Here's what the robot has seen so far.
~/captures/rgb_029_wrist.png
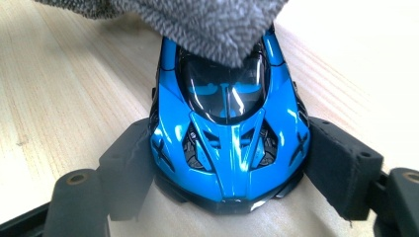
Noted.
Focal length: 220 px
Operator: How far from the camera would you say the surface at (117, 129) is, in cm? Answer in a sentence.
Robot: It's about 11.5 cm away.
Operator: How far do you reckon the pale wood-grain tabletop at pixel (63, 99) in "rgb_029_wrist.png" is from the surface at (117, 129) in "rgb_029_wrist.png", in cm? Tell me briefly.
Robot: approx 4.2 cm
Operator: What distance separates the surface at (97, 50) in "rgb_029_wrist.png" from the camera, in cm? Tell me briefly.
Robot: 14.6 cm or so.
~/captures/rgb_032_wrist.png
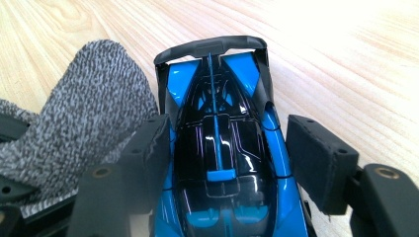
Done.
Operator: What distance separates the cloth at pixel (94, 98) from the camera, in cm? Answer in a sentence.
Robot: That's 10.6 cm.
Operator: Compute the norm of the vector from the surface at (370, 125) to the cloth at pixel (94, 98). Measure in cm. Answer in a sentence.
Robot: They're about 15.5 cm apart.
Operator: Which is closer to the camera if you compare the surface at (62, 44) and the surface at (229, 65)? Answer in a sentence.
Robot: The surface at (229, 65) is closer to the camera.
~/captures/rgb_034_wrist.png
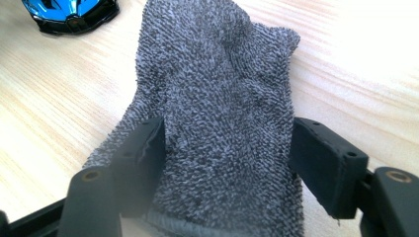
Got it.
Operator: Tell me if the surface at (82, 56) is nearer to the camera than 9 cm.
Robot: no
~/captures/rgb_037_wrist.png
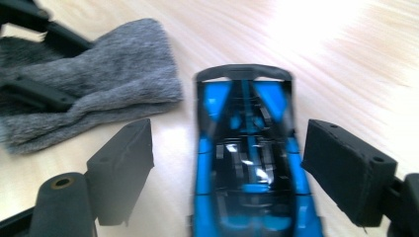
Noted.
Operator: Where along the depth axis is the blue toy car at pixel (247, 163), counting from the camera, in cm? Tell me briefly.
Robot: Roughly 11.8 cm from the viewpoint.
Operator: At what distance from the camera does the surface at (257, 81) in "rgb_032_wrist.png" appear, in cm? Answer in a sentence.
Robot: The camera is 10.3 cm from the surface at (257, 81) in "rgb_032_wrist.png".
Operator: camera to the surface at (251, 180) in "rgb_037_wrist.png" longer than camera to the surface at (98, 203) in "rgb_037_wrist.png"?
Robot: yes
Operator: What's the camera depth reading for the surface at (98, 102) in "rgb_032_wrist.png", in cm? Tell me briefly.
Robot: 10.6 cm, roughly.
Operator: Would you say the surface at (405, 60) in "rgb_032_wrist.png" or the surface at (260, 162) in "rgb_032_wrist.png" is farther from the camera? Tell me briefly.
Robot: The surface at (405, 60) in "rgb_032_wrist.png", by depth.
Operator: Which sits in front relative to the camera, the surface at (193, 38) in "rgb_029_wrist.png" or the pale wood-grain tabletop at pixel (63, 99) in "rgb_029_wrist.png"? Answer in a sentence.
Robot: The surface at (193, 38) in "rgb_029_wrist.png" is the nearer one.
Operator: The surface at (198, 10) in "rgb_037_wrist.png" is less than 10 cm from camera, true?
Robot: no
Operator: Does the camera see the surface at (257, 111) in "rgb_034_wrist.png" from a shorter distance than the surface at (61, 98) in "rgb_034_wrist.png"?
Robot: yes
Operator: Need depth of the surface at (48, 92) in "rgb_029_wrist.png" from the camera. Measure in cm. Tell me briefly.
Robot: Estimated at 12.9 cm.
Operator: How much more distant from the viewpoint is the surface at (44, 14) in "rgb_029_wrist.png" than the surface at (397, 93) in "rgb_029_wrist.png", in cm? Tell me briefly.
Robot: Around 4.3 cm deeper.
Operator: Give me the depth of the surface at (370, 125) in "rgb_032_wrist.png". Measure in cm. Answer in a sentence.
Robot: The depth is 12.6 cm.
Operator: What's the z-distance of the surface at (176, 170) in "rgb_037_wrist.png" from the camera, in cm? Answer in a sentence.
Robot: Its depth is about 14.6 cm.
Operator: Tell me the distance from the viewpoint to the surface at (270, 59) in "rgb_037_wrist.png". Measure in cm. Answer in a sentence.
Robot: The surface at (270, 59) in "rgb_037_wrist.png" sits about 20.5 cm away.
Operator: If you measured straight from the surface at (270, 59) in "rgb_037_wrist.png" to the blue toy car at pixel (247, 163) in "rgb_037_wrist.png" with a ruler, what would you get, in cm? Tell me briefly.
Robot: 12.5 cm or so.
